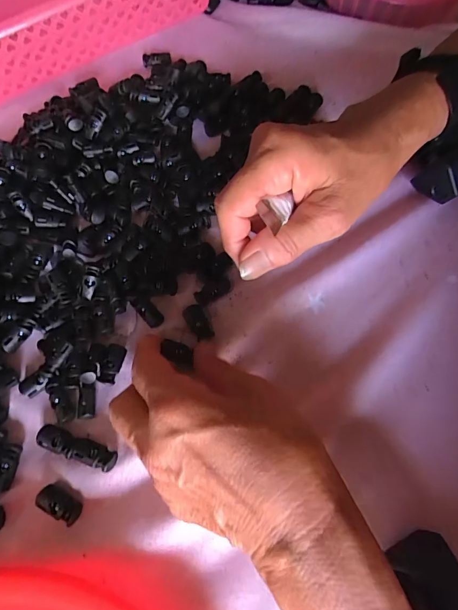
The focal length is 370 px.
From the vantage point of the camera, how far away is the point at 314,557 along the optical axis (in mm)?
163

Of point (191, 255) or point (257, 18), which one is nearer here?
point (191, 255)

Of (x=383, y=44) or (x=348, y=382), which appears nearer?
(x=348, y=382)

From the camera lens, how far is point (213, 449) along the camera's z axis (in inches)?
7.13

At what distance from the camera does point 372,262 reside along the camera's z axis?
283 mm

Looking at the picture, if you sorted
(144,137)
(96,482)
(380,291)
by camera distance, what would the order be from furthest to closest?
1. (144,137)
2. (380,291)
3. (96,482)

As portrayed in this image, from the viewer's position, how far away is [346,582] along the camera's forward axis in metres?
0.159

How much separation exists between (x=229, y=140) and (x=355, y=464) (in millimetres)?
263

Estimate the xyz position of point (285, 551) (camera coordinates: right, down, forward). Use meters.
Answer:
(0.024, 0.102, 0.168)

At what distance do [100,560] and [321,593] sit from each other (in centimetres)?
13.2

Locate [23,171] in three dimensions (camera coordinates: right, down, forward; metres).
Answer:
(-0.164, -0.107, 0.283)

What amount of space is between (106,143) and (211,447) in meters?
0.254

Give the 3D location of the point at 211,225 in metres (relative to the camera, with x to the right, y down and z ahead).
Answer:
(-0.014, -0.065, 0.295)

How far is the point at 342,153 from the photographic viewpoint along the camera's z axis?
20.3cm

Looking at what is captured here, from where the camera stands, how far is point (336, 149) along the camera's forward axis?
0.662 ft

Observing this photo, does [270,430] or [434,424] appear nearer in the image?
[270,430]

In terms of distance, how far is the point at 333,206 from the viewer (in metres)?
0.206

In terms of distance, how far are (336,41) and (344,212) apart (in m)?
0.239

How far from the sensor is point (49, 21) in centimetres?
27.7

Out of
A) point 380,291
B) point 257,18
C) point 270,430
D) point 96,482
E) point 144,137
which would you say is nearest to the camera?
point 270,430

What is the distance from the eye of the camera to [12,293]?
27.2 centimetres

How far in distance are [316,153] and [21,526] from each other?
28.1cm

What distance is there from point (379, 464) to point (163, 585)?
0.147 meters
